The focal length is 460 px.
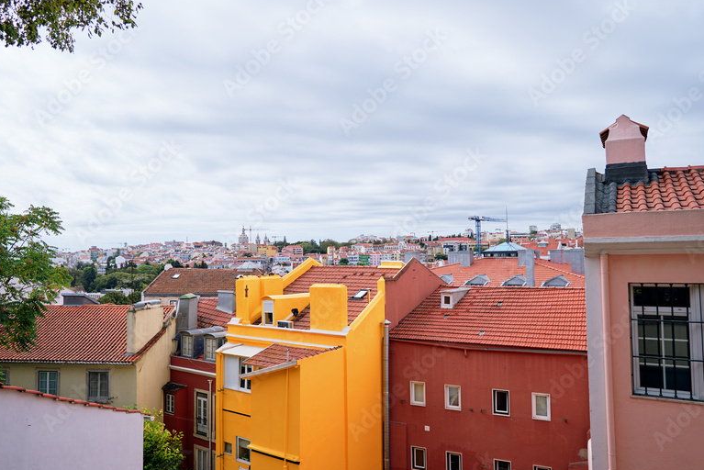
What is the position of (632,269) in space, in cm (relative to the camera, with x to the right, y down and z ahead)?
(411, 50, 691)

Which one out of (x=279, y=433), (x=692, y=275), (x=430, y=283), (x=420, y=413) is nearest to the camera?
(x=692, y=275)

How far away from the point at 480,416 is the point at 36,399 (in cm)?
1296

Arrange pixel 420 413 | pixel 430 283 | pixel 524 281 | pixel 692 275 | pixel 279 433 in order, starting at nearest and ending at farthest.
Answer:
pixel 692 275 < pixel 279 433 < pixel 420 413 < pixel 430 283 < pixel 524 281

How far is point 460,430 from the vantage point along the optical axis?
1552 centimetres

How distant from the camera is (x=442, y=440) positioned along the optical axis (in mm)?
15746

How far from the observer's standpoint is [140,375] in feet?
66.9

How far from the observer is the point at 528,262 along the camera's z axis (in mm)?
30680

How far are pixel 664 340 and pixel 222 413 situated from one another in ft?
53.0

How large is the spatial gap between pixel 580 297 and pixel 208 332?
16.1 meters

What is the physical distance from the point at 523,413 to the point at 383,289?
6030mm

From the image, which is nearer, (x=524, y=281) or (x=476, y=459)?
(x=476, y=459)

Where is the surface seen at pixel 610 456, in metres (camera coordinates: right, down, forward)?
(3.70, 3.18, 6.79)

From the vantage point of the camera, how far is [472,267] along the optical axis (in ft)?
135

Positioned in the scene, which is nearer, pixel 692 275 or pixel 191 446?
pixel 692 275

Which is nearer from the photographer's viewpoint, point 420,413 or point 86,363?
point 420,413

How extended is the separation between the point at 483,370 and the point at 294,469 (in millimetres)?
6787

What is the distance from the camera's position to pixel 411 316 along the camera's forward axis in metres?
18.3

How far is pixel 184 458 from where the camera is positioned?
20.9 m

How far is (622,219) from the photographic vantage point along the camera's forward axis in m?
6.79

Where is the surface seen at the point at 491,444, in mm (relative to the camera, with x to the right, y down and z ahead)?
(4453, 6748, 15001)

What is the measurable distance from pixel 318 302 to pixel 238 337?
4.79 m

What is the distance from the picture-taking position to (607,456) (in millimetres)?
6821
